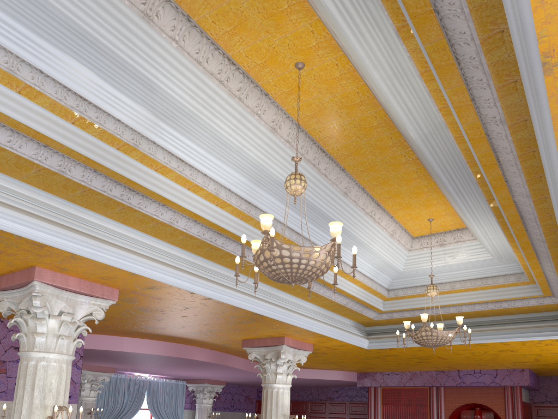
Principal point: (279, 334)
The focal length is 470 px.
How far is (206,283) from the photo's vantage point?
589cm

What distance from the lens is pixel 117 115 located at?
408cm

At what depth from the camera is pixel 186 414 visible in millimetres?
16822

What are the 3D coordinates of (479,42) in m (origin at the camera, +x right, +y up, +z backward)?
(1.09, 1.59, -2.53)

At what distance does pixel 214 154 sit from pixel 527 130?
2.93 m

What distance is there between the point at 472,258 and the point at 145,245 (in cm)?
540

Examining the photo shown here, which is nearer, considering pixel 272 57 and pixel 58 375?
pixel 272 57

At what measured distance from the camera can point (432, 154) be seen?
478 centimetres

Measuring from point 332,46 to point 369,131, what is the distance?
1.33 m

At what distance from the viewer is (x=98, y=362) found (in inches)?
470

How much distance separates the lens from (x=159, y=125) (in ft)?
14.3

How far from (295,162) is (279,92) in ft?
3.48

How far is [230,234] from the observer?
18.5ft

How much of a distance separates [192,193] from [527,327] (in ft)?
21.2

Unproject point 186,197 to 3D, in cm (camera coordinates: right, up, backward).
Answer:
(-99, 146, -495)

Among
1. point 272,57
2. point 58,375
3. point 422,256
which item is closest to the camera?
point 272,57

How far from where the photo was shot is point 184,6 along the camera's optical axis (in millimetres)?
3715

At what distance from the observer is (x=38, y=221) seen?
4.16 metres

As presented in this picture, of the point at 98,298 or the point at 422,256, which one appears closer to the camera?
the point at 98,298

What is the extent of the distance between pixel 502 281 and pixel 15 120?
7.36 metres

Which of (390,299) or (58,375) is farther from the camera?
(390,299)

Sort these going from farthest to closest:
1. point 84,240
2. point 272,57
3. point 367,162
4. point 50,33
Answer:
point 367,162
point 84,240
point 272,57
point 50,33

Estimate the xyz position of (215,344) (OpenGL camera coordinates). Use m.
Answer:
(-1.38, -0.20, -10.16)
